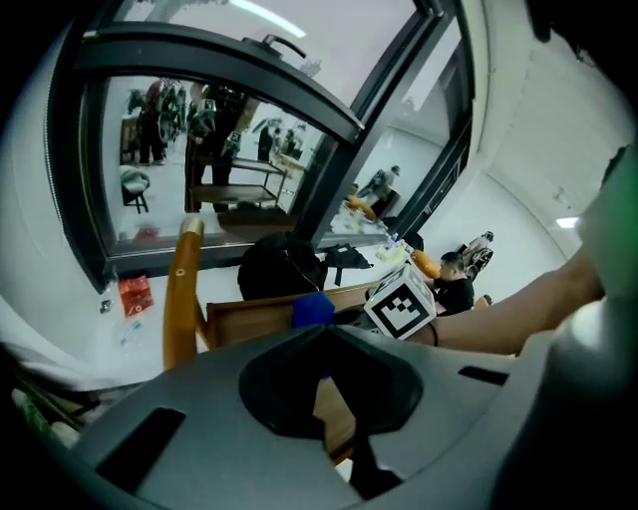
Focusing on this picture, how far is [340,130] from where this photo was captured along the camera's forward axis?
447 millimetres

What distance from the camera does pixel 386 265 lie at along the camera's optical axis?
1.368m

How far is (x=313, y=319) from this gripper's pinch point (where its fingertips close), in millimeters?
154

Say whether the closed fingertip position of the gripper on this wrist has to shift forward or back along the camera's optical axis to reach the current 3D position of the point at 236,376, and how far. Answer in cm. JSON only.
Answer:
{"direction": "back", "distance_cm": 7.0}

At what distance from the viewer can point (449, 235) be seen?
231.5 cm

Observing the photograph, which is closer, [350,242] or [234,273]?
[234,273]

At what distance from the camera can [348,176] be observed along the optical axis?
579 millimetres

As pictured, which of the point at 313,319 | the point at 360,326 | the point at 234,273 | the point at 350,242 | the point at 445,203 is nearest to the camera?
the point at 360,326

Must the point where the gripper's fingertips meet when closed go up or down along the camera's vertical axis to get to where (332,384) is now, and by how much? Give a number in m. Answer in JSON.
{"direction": "down", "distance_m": 0.176}

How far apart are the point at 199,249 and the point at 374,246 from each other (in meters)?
1.582

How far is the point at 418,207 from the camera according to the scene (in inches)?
69.18

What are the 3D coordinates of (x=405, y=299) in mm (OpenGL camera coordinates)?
(95, -53, -158)

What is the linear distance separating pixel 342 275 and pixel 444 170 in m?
1.920

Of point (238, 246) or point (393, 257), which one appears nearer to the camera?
point (238, 246)

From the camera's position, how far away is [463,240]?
2217 mm

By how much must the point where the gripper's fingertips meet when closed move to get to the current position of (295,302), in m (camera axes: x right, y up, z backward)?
(-0.058, -0.037, -0.160)

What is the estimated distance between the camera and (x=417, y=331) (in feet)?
0.514

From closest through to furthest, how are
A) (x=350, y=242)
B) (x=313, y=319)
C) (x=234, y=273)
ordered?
1. (x=313, y=319)
2. (x=234, y=273)
3. (x=350, y=242)

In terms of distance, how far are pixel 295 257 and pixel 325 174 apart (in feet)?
1.300

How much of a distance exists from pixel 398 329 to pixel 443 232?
3.108 meters

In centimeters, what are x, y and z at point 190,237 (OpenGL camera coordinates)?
(-13.9, 1.7, -12.9)

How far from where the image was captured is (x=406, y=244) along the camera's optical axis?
203.9 cm

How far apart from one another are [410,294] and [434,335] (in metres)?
0.066

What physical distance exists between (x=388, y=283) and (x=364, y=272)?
92.4 cm

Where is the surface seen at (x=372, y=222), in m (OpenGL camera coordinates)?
(0.644, 0.407, -1.876)

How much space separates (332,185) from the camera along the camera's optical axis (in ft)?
2.018

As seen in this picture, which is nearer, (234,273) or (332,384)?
(332,384)
